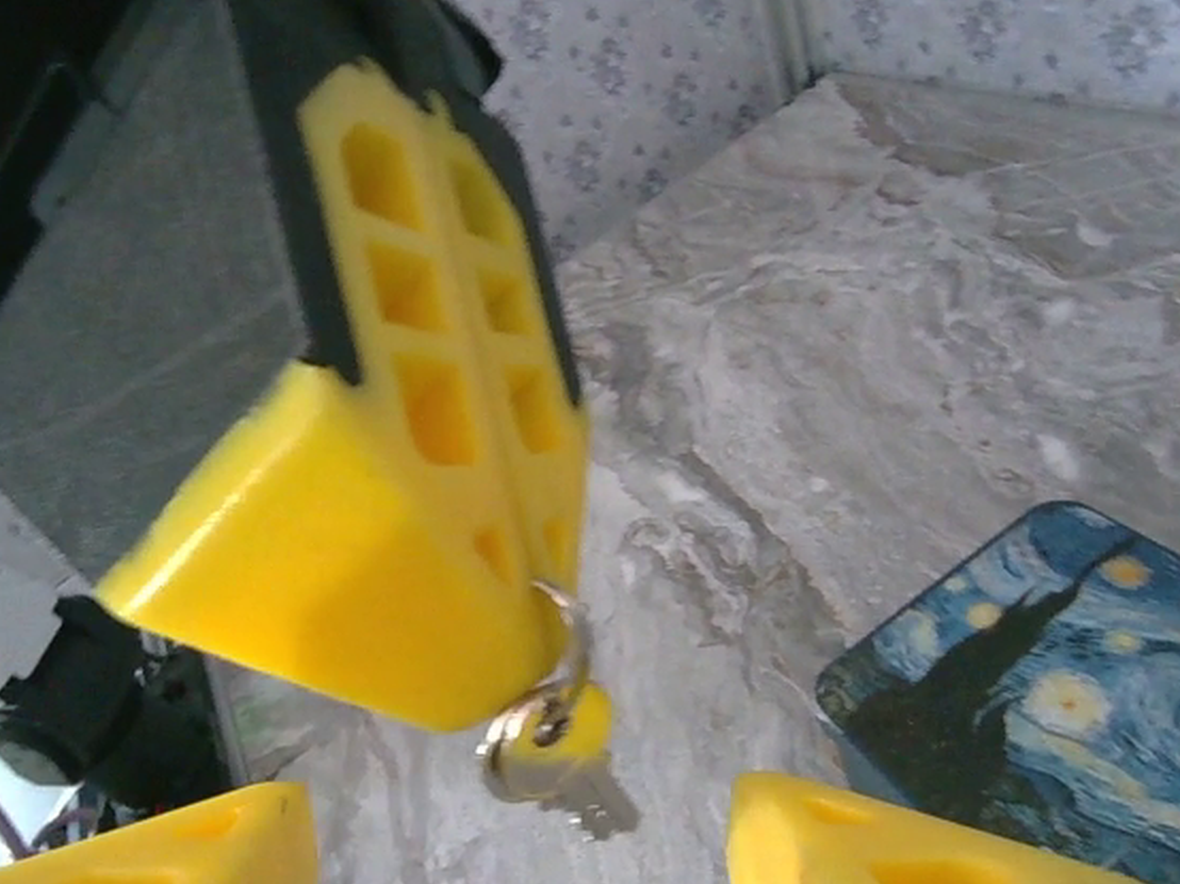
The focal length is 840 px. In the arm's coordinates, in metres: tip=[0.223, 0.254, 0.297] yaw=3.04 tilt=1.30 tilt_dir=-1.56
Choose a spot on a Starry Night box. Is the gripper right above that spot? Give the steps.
Starry Night box: at (1017, 704)
Going straight down, the gripper lands: below the image
Offset right in the image ≈ 0.096 m
Offset up in the image ≈ 0.109 m
Image right, in the arm's axes = (cos(yaw), sin(yaw)) = (cos(3.04), sin(3.04)) = (-0.995, 0.101)
Image up, in the arm's axes = (-sin(yaw), cos(yaw)) = (-0.101, -0.995)
Move = offset right × image right + offset up × image up = 0.096 × (-0.995, 0.101) + 0.109 × (-0.101, -0.995) = (-0.107, -0.099) m
Goal = tip + move = (0.223, 0.254) + (-0.107, -0.099) = (0.116, 0.155) m
Distance to move = √((-0.107)² + (-0.099)²) = 0.146 m
Lined up (within 0.02 m)? 0.146 ≥ 0.02, so no
